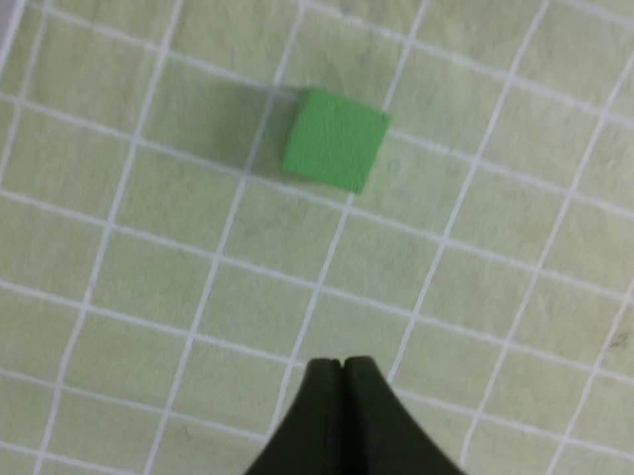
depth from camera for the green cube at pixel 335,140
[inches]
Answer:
9 inches from the camera.
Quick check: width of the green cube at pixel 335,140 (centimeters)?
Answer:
About 3 centimeters across.
